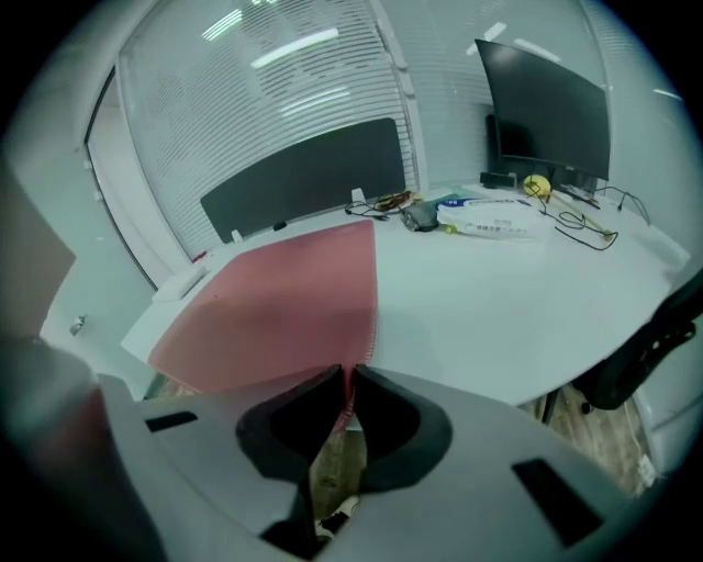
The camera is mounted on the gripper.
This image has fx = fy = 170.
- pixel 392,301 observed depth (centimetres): 16.9
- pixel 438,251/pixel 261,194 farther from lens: pixel 261,194
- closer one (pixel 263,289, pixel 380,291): pixel 380,291
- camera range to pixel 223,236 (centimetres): 62.3
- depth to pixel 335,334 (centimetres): 14.6
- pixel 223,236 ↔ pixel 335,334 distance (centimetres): 78.0
